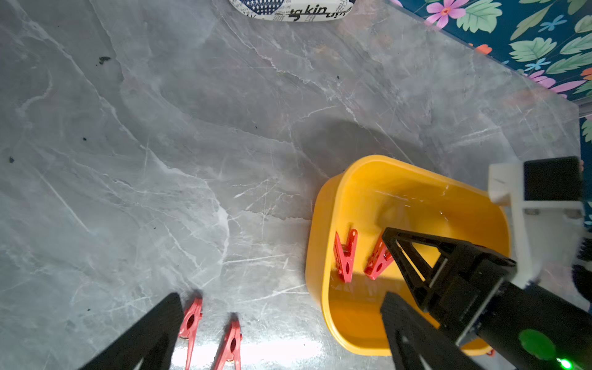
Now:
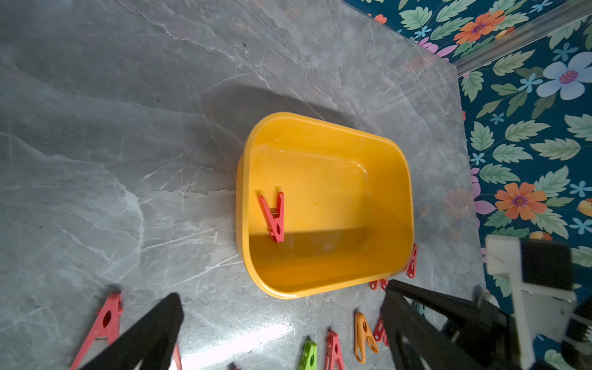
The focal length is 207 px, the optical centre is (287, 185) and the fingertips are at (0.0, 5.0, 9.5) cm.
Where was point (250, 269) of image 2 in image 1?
[325, 306]
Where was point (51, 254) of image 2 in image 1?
[158, 252]
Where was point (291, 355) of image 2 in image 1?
out of view
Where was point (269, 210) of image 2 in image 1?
[340, 246]
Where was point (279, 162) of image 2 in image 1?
[360, 201]
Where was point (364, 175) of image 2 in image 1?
[447, 225]
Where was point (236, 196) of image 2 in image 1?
[311, 226]
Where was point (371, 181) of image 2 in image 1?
[454, 232]
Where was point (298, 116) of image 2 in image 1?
[391, 160]
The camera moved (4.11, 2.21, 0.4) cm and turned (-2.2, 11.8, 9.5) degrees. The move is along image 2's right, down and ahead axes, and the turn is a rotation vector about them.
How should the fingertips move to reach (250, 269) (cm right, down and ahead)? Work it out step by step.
Same point in image 1: (325, 306)
Lens distortion: small
With the camera's turn undone = (325, 306) rotated by (2.2, -11.8, -9.5) degrees = (300, 289)
Disparity in x = 300 - 250 = 50 px
Pixels from centre = 300 - 287 = 13 px
Depth = (focal length * move right - pixels from centre * move ahead) / disparity = (207 * 4.11 - 13 * 0.4) / 50 = (850.77 - 5.2) / 50 = 845.57 / 50 = 16.9 cm
Right of the camera ~ -3.0 cm
Down from the camera ~ 6.4 cm
Offset = (right, down, depth) - fingertips = (-3.0, 6.4, 16.9) - (0.0, 5.0, 9.5) = (-3.0, 1.4, 7.4) cm
If I closed now, would that point be between the fingertips? no
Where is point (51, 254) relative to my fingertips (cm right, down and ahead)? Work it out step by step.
Same point in image 1: (158, 252)
Lens distortion: small
With the camera's turn undone = (158, 252) rotated by (2.2, -11.8, -9.5) degrees = (107, 281)
Disparity in x = 107 - 51 = 56 px
Pixels from centre = 107 - 287 = -180 px
Depth = (focal length * move right - pixels from centre * move ahead) / disparity = (207 * 4.11 - (-180) * 0.4) / 56 = (850.77 - (-72)) / 56 = 922.77 / 56 = 16.5 cm
Right of the camera ~ -18.9 cm
Down from the camera ~ 5.2 cm
Offset = (right, down, depth) - fingertips = (-18.9, 5.2, 16.5) - (0.0, 5.0, 9.5) = (-18.9, 0.2, 7.0) cm
If I closed now, would that point be between the fingertips? no
